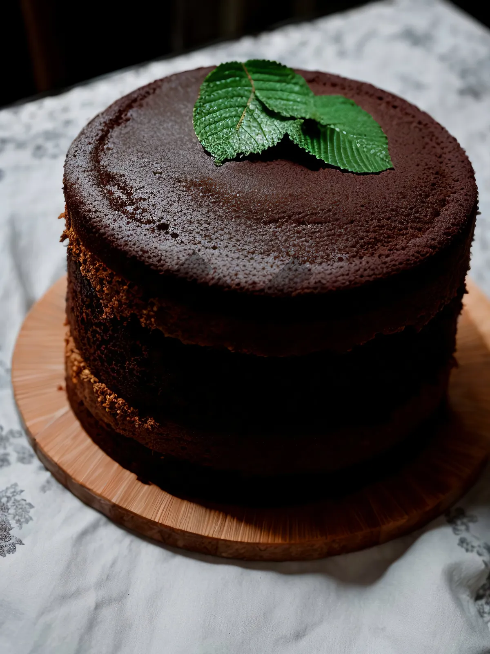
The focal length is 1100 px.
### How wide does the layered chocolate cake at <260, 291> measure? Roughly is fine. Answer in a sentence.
In reality, the layered chocolate cake at <260, 291> is 0.18 m wide.

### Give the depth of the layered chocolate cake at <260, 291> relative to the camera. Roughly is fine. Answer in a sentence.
The camera sees the layered chocolate cake at <260, 291> at a depth of 0.45 m.

